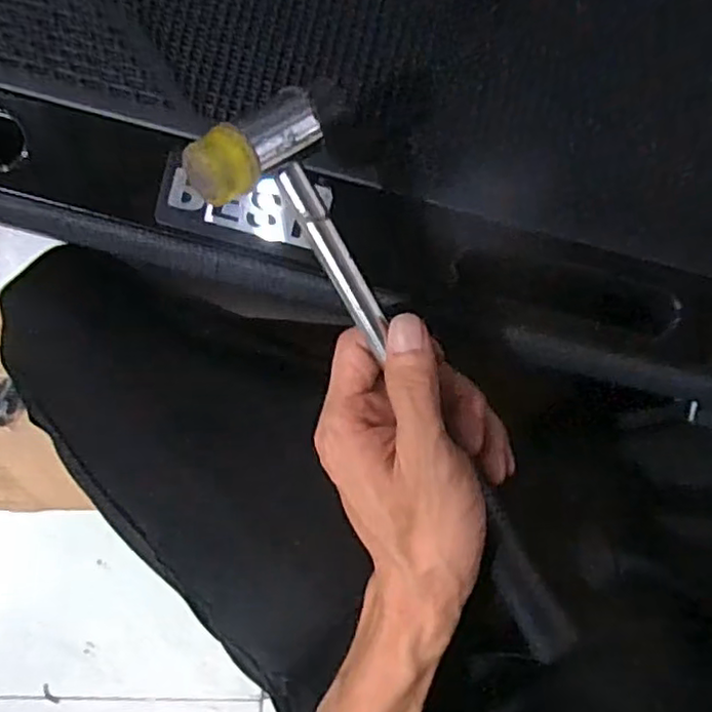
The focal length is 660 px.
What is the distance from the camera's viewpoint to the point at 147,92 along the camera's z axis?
300 mm

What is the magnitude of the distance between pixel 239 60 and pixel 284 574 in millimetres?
288

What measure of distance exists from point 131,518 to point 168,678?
0.290m

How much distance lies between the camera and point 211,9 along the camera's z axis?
0.987 ft

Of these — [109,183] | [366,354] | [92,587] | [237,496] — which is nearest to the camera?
[366,354]

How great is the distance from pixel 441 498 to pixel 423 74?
0.195 m

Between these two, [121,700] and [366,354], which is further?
[121,700]

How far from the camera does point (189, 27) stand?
30.0 cm

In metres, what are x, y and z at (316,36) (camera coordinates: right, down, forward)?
(-0.018, -0.148, 0.306)

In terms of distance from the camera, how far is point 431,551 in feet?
0.859

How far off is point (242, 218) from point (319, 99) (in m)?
0.064

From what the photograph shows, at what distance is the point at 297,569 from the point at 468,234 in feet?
0.753

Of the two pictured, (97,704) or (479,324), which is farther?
(97,704)

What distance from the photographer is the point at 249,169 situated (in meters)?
0.231

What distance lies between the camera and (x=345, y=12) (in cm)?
30.7

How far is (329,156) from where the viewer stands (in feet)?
0.986

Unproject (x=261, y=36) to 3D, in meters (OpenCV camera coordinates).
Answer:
(-0.043, -0.146, 0.304)

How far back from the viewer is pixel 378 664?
0.279 metres

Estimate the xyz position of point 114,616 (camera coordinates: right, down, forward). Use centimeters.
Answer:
(-22.8, 24.5, 62.5)

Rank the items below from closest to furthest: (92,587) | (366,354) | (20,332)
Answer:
(366,354)
(20,332)
(92,587)

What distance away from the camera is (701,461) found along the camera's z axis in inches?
13.60

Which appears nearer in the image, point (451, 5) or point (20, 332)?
point (451, 5)

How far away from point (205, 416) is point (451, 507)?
0.210m
